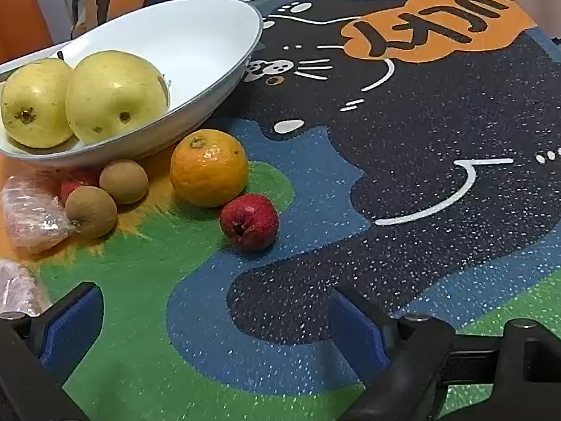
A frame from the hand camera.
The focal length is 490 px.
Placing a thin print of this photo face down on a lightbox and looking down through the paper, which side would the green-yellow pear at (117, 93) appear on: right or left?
right
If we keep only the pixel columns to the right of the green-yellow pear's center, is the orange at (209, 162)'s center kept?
yes
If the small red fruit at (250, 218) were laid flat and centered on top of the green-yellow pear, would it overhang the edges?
no
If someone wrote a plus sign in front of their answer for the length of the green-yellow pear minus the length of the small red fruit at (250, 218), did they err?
no
